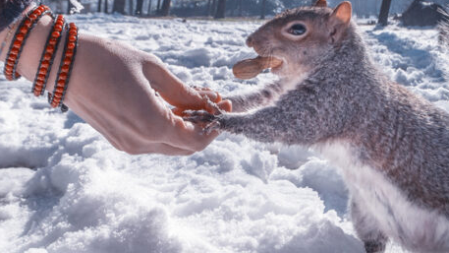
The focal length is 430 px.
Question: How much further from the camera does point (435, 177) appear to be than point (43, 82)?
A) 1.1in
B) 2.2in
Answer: B

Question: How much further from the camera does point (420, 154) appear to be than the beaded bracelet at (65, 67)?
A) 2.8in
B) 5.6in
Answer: A

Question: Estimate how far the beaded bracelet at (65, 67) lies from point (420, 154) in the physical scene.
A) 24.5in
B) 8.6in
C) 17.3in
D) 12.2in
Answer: D

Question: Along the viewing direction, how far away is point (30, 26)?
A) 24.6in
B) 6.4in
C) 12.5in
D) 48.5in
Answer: C

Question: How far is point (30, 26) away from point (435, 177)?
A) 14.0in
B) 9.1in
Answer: A

